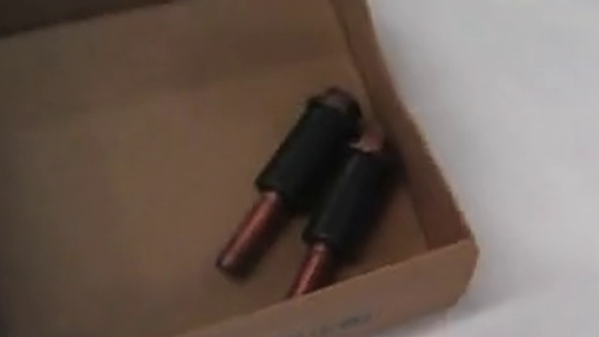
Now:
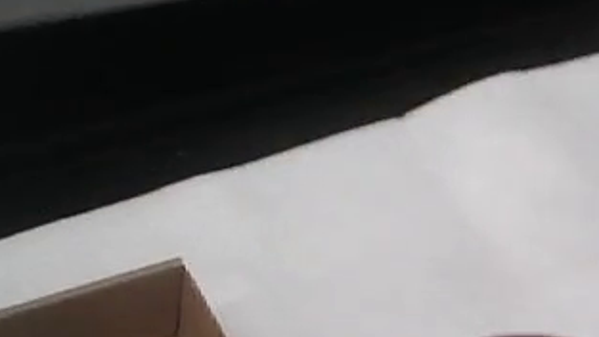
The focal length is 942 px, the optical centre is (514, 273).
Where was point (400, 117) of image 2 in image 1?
out of view
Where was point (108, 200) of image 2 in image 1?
out of view
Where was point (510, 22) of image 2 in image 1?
out of view
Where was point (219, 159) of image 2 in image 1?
out of view
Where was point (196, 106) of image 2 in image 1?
out of view
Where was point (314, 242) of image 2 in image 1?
out of view
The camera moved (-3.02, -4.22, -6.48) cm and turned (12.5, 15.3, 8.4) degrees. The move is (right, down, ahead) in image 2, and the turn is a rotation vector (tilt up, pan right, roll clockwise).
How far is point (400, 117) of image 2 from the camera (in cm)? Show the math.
Match in image 1: out of view, so can't triangulate
Depth ≈ 50.5 cm
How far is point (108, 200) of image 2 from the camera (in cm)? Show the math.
Match in image 1: out of view, so can't triangulate
Depth ≈ 42.3 cm
